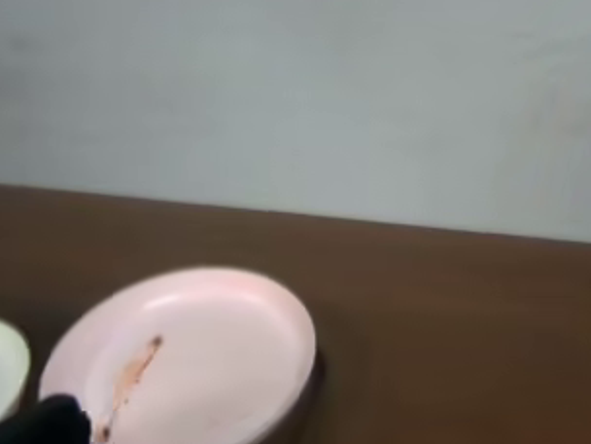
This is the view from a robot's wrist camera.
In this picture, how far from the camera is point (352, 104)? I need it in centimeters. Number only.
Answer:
61.7
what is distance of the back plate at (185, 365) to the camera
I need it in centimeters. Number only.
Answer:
48.2
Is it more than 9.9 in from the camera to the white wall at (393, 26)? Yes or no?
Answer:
Yes.
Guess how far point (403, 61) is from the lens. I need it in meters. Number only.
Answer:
0.578
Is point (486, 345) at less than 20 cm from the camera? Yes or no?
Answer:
No.
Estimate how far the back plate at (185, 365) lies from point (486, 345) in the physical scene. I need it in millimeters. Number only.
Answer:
228
